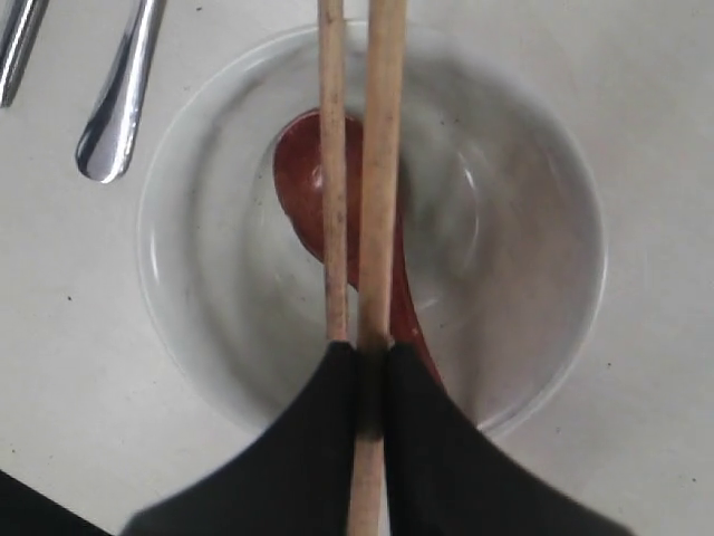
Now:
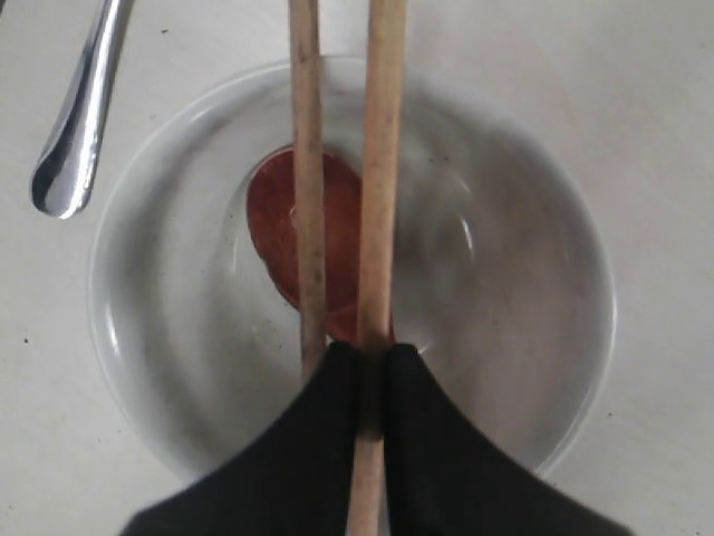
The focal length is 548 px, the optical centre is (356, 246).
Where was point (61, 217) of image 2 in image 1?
[103, 181]
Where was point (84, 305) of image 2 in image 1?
[123, 264]
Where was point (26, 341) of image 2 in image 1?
[69, 298]
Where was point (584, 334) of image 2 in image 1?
[581, 275]
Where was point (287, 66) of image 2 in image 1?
[314, 29]
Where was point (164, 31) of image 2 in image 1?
[199, 9]
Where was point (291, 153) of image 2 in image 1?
[317, 117]
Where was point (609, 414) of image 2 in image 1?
[610, 365]
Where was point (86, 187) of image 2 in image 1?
[126, 153]
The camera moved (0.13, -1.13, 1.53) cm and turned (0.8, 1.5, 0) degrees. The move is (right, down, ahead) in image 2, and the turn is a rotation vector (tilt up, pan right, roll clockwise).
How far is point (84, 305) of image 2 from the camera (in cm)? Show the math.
Match in image 1: (123, 264)
Lens distortion: small
With the camera's turn undone = (123, 264) rotated by (-0.8, -1.5, 0) degrees = (106, 272)
Parallax in y = 272 − 305 = -33 px
Pixels from centre = 272 − 246 = 26 px
Depth = (focal length × move down − pixels from centre × move ahead) ÷ parallax = (548 × (-1.13) − 26 × 1.53) ÷ (-33) = (-619.24 − 39.78) ÷ (-33) = -659.02 ÷ (-33) = 20.0 cm
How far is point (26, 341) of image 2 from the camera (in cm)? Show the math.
Match in image 1: (69, 298)
Lens distortion: small
With the camera's turn undone = (69, 298) rotated by (-0.8, -1.5, 0) degrees = (50, 307)
Parallax in y = 307 − 341 = -34 px
Pixels from centre = 307 − 246 = 61 px
Depth = (focal length × move down − pixels from centre × move ahead) ÷ parallax = (548 × (-1.13) − 61 × 1.53) ÷ (-34) = (-619.24 − 93.33) ÷ (-34) = -712.57 ÷ (-34) = 21.0 cm
